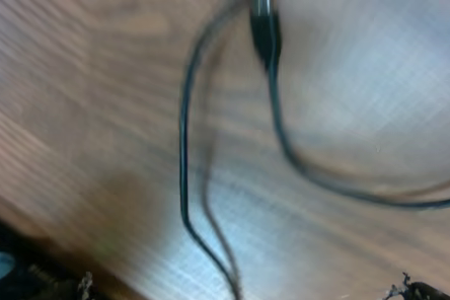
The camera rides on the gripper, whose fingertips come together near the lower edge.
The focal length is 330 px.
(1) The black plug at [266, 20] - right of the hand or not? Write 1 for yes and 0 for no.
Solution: 1
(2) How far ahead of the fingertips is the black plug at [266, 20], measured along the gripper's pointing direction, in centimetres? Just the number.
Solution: 15.0
